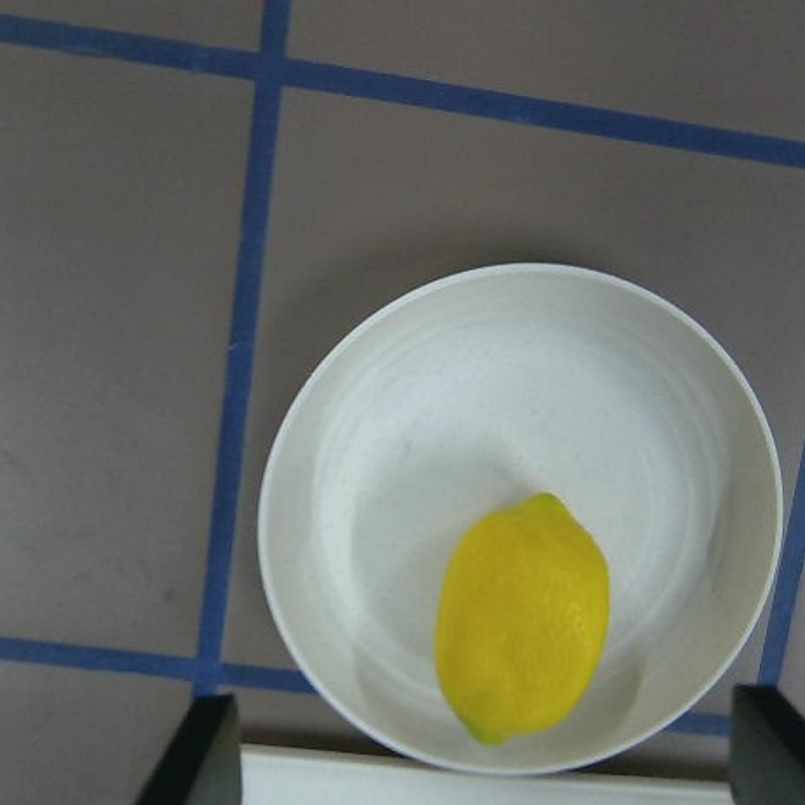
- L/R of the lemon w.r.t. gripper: Right
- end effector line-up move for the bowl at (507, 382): Right: 2.2 cm, then up: 5.3 cm
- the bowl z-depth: 31.8 cm
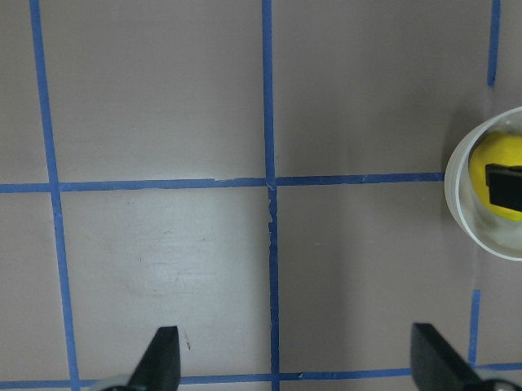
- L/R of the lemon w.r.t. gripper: Right
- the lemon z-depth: 37.7 cm
